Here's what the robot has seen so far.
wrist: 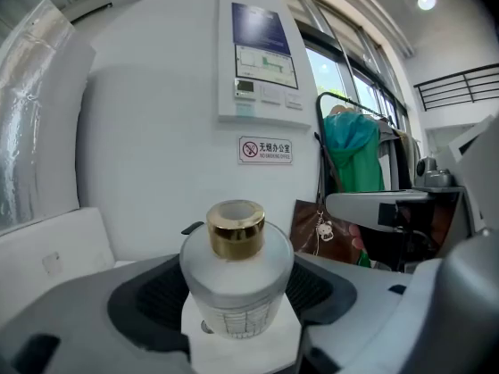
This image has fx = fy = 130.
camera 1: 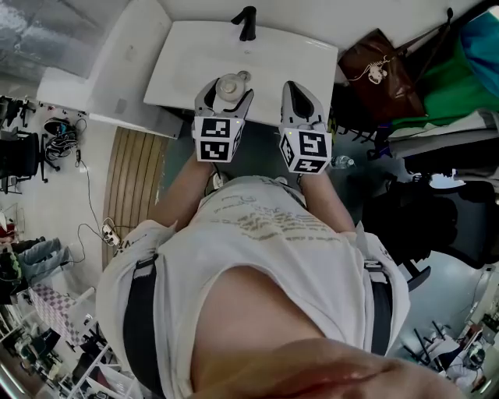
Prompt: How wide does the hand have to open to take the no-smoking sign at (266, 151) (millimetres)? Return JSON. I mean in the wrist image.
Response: {"answer_mm": 114}

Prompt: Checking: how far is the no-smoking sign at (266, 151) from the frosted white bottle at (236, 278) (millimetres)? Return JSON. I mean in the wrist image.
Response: {"answer_mm": 531}

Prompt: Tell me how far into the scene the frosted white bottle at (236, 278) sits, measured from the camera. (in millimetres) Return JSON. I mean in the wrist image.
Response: {"answer_mm": 71}

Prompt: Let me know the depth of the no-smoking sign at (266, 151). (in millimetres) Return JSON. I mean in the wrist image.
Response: {"answer_mm": 540}

